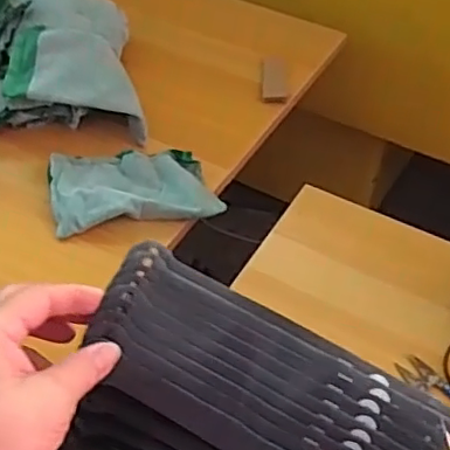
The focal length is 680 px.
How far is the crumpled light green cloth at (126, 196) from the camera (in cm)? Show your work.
Edge pixels: (52, 221), (219, 197)
Real size ≈ 17.3 cm
Size in pixels = √((219 - 52)² + (221 - 197)²) = 169 px
Distance from the camera = focal length × real size / size in pixels = 680 × 17.3 / 169 = 69.6 cm
